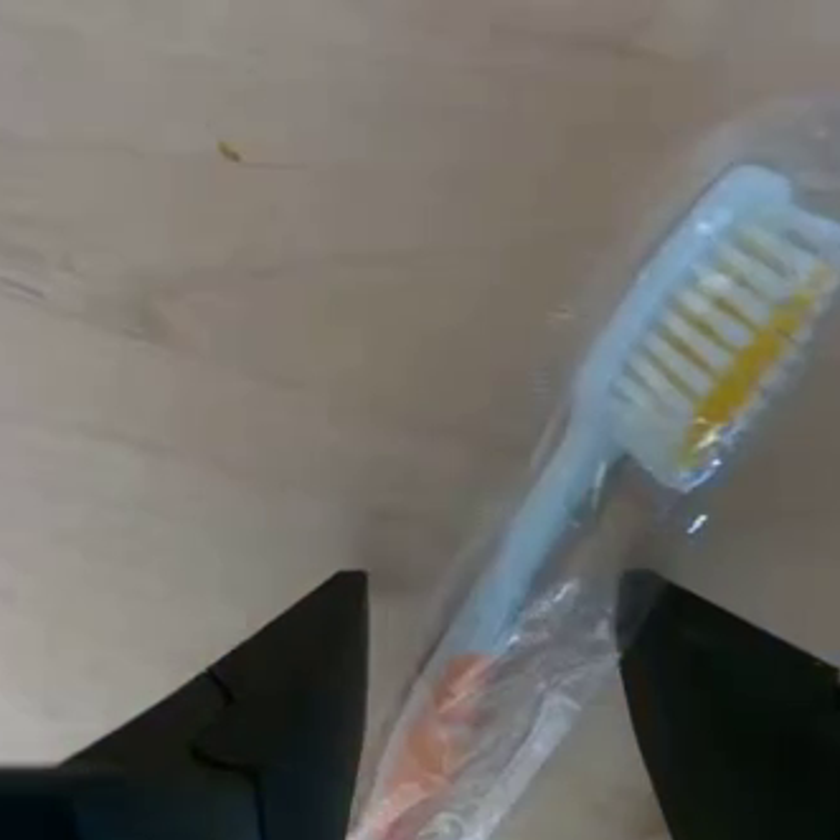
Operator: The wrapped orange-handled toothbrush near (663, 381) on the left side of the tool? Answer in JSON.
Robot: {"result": false}
